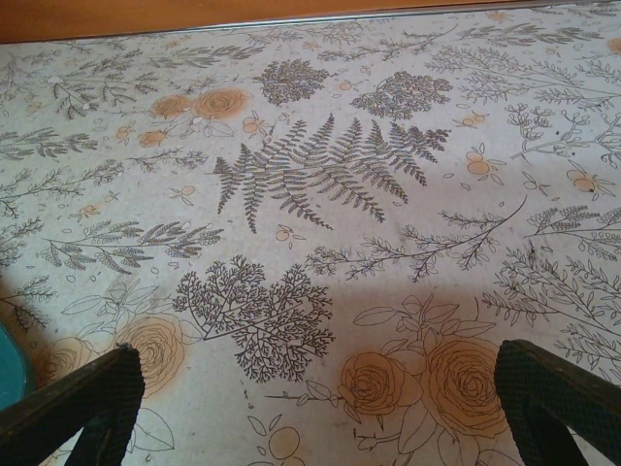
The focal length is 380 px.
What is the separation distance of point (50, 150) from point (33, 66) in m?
0.14

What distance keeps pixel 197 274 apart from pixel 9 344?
0.09m

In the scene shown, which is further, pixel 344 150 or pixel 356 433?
pixel 344 150

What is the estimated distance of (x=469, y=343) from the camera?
0.543 feet

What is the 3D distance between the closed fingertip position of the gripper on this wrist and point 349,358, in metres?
0.07

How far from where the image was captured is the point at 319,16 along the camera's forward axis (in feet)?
1.19

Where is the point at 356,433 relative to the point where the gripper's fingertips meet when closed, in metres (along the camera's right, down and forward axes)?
(0.016, 0.046, 0.053)

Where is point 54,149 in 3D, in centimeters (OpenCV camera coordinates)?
(-18.7, -6.3, 27.3)

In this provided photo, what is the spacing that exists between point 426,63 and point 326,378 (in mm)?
253

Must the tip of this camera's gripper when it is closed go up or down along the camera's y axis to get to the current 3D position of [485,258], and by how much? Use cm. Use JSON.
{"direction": "up", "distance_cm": 2.1}

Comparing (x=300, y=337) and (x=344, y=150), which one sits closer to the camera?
(x=300, y=337)

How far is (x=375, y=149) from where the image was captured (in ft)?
0.80

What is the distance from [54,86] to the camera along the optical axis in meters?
0.33

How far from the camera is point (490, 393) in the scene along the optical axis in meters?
0.15

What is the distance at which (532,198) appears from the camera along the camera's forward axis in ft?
0.69

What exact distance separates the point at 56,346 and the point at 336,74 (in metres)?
0.26

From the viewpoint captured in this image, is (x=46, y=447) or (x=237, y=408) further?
(x=237, y=408)

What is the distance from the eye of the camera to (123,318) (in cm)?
18.7

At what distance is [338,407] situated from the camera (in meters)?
0.15

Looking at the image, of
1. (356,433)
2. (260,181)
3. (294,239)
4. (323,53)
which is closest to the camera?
(356,433)

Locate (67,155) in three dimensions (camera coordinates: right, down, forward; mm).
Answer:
(-175, -58, 268)

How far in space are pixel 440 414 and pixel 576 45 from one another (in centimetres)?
30.7

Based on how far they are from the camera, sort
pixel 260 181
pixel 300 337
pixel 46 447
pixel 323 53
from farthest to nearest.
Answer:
pixel 323 53 → pixel 260 181 → pixel 300 337 → pixel 46 447

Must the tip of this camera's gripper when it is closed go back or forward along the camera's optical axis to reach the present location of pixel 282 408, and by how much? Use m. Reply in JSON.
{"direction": "forward", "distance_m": 0.061}

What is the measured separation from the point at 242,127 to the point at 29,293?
0.16 metres

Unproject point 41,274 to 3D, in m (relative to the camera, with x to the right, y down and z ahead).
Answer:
(-0.151, 0.021, 0.208)

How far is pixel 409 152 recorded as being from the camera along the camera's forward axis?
0.783 feet
